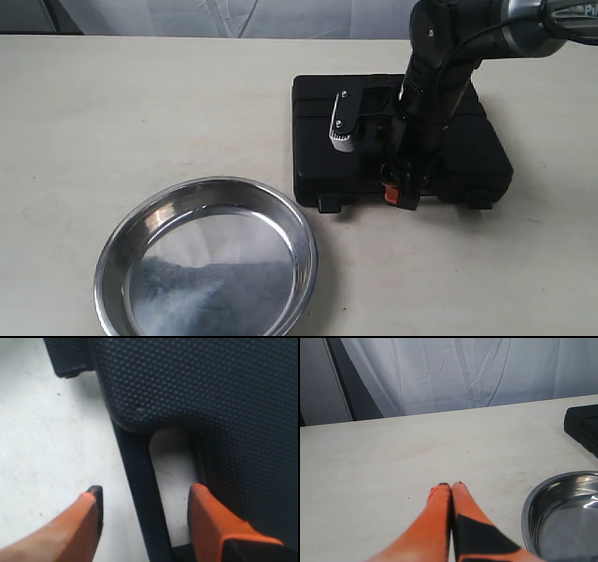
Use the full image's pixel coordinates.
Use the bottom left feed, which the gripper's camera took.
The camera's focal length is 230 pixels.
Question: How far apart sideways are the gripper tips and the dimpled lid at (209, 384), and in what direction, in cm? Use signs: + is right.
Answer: 2.5

